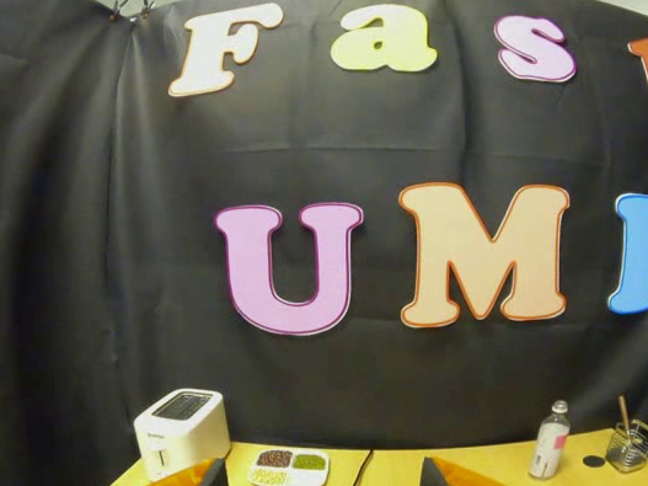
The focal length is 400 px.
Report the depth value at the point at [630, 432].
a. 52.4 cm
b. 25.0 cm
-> a
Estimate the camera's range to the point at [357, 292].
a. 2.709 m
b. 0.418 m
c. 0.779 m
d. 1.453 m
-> c
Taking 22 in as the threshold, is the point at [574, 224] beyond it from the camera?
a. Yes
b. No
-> a
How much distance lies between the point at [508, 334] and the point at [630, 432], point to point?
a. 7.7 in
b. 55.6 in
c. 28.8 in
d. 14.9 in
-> d
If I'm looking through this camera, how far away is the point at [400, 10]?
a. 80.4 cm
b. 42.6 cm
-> a
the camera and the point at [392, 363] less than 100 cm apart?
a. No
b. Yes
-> b
